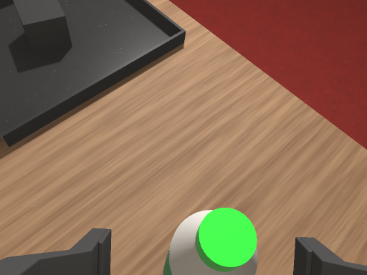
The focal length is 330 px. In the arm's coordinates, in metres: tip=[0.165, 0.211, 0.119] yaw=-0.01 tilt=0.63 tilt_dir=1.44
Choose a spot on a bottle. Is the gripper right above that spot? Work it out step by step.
Bottle: pixel (213, 245)
Where the gripper would land if it went straight down: (189, 273)
Gap right in the picture ≈ 0.008 m
Gap up in the picture ≈ 0.009 m
Picture right, in the arm's axes = (cos(yaw), sin(yaw)) = (cos(-0.01), sin(-0.01)) = (1.000, -0.010)
Picture up, in the arm's axes = (-sin(yaw), cos(yaw)) = (0.010, 1.000)
Move = gap right × picture right + gap up × picture up = 0.008 × (1.000, -0.010) + 0.009 × (0.010, 1.000) = (0.008, 0.009) m
New position = tip + move = (0.165, 0.211) + (0.008, 0.009) = (0.173, 0.220) m
Distance to move = √(0.008² + 0.009²) = 0.012 m
Lined up (within 0.02 m)? 0.012 < 0.02, so yes
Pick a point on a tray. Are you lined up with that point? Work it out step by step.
Tray: pixel (78, 64)
Where the gripper would land if it went straight down: (189, 273)
Gap right in the picture ≈ -0.122 m
Gap up in the picture ≈ 0.227 m
Picture right, in the arm's axes = (cos(yaw), sin(yaw)) = (cos(-0.01), sin(-0.01)) = (1.000, -0.010)
Picture up, in the arm's axes = (-sin(yaw), cos(yaw)) = (0.010, 1.000)
Move = gap right × picture right + gap up × picture up = -0.122 × (1.000, -0.010) + 0.227 × (0.010, 1.000) = (-0.120, 0.228) m
New position = tip + move = (0.165, 0.211) + (-0.120, 0.228) = (0.045, 0.439) m
Distance to move = √((-0.120)² + 0.228²) = 0.258 m
Lined up (within 0.02 m)? 0.258 ≥ 0.02, so no
